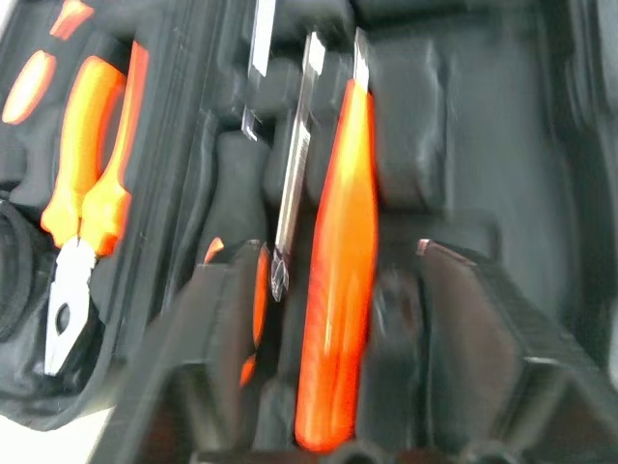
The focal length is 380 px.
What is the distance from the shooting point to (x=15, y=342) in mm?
145

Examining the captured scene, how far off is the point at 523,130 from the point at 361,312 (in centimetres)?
7.1

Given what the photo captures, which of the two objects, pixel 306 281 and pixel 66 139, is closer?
pixel 306 281

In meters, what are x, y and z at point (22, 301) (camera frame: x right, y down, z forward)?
(-0.112, 0.027, 0.147)

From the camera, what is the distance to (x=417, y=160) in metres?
0.106

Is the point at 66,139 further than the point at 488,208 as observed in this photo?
Yes

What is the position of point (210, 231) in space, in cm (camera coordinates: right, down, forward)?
(-3.2, 0.0, 12.4)

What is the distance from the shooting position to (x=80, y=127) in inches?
6.20

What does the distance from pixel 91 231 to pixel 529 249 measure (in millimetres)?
146

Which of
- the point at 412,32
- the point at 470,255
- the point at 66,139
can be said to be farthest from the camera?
the point at 66,139

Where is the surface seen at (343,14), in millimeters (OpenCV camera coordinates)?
(11, -74, 129)

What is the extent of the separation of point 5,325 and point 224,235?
0.329 ft

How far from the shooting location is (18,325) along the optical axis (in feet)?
0.479

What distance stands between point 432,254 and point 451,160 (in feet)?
0.103

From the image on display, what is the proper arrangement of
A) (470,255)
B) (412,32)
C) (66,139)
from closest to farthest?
(470,255) < (412,32) < (66,139)

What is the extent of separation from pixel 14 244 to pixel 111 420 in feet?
0.432

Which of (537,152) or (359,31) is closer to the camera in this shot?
(537,152)

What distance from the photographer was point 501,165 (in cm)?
11.2

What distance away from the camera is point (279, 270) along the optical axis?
11.9cm

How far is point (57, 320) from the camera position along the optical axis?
0.461ft

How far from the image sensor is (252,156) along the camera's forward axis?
0.128 metres

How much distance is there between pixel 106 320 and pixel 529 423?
12.2cm

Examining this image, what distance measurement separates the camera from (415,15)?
5.01 inches
